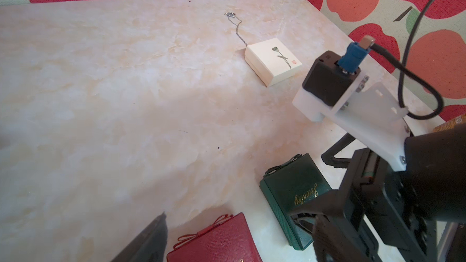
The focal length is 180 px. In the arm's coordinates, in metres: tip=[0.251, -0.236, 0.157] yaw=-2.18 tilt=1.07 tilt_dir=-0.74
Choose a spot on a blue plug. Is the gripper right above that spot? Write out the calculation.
Blue plug: at (352, 56)
Where the gripper would land: (217, 234)
Gap right in the image ≈ 0.064 m
Gap up in the image ≈ 0.088 m
Image right, in the arm's axes = (cos(yaw), sin(yaw)) = (cos(-2.18), sin(-2.18)) = (-0.572, -0.820)
Image up, in the arm's axes = (-sin(yaw), cos(yaw)) = (0.820, -0.572)
Move = gap right × image right + gap up × image up = 0.064 × (-0.572, -0.820) + 0.088 × (0.820, -0.572) = (0.036, -0.103) m
New position = tip + move = (0.251, -0.236) + (0.036, -0.103) = (0.287, -0.339) m
Distance to move = √(0.036² + (-0.103)²) = 0.109 m
Lined up (within 0.02 m)? 0.109 ≥ 0.02, so no
